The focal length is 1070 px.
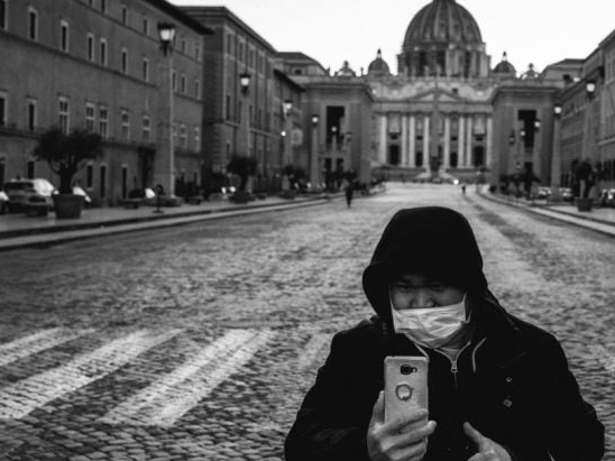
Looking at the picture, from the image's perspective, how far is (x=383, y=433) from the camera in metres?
2.40

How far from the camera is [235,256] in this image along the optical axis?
888 inches

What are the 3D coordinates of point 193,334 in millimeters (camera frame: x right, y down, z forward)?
(-1183, 1092, 11321)

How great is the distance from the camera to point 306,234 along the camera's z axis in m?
31.1

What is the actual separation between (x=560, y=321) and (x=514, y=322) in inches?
385

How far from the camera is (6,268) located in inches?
753

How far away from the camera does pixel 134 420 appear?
7.33 m

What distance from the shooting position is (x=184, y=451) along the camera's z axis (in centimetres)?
653

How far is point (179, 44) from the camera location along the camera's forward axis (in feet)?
248

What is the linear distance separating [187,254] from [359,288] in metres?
7.97

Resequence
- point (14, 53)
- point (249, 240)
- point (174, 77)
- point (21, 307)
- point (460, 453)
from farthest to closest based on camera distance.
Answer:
point (174, 77), point (14, 53), point (249, 240), point (21, 307), point (460, 453)

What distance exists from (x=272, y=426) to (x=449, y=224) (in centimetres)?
466

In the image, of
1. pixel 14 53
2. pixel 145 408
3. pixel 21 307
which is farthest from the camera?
pixel 14 53

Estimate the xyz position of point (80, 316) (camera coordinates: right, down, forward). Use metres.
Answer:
(-2.63, 1.01, 12.73)

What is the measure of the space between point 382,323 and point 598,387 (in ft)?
19.5

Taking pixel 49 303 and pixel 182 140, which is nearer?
pixel 49 303

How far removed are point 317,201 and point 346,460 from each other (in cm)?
7452

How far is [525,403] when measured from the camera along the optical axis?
266 cm

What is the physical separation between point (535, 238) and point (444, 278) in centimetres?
2780

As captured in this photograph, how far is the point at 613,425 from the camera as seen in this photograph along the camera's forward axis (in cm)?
698

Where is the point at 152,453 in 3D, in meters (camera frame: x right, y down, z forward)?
(-0.92, 1.34, 6.49)

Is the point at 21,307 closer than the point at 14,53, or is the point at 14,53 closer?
the point at 21,307

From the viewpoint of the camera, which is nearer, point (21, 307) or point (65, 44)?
point (21, 307)
